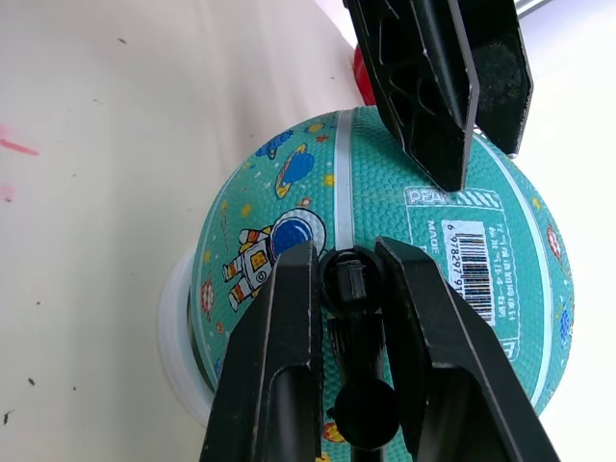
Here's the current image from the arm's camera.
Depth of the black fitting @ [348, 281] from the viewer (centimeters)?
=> 8.8
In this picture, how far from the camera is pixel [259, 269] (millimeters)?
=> 114
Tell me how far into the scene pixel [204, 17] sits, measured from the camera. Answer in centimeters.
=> 34.5
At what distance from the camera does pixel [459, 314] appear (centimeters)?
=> 6.6
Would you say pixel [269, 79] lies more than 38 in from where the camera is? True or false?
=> false
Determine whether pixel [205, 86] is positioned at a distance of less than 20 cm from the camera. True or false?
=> false
